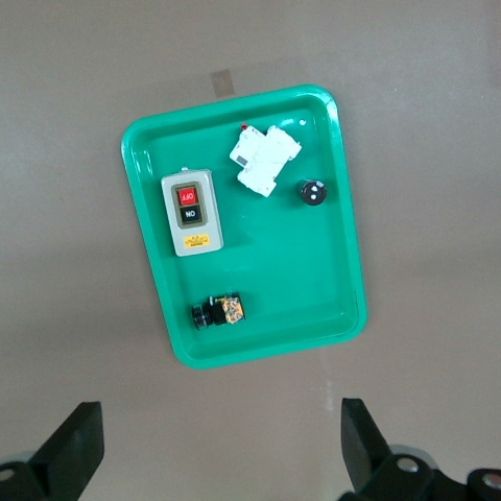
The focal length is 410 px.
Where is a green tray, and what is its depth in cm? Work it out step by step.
Location: (289, 256)
Edges: (223, 102), (274, 354)
Span in pixels = √((274 - 223)² + (354 - 102)²) = 257 px
Physical span ≈ 33.1 cm
Depth = focal length · physical span / span in pixels = 410 · 33.1 / 257 = 52.8 cm
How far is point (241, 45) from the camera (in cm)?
48.6
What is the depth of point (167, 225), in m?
0.523
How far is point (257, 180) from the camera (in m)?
0.488
